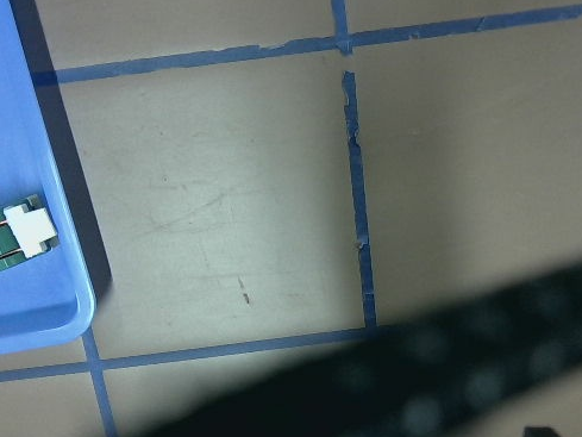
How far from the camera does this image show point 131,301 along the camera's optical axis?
46.3 centimetres

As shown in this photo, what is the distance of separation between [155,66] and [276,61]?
9.0 cm

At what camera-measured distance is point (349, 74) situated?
1.376 feet

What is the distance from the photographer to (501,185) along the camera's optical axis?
439 mm

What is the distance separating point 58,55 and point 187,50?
3.73 inches

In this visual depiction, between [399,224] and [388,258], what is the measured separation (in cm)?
3.0

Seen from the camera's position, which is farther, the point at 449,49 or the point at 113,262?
the point at 113,262

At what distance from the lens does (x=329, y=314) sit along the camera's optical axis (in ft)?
1.53

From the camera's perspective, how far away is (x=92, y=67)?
419 millimetres

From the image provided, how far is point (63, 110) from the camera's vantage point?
426mm

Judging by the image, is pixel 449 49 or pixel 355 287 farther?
pixel 355 287

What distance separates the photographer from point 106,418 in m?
0.49

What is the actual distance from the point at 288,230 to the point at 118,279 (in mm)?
147

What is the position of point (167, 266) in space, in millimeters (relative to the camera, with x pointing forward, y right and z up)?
(456, -102, -39)

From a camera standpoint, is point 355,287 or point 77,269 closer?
point 77,269

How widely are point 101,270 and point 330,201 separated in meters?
0.20

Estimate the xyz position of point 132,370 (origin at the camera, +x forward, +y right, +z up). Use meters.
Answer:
(0.478, -0.137, -0.133)

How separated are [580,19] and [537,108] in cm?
7.0

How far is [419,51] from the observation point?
0.42 meters

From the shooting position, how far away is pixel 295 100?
42.4 centimetres

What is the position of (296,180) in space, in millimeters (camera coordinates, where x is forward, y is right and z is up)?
(439, 5, 30)
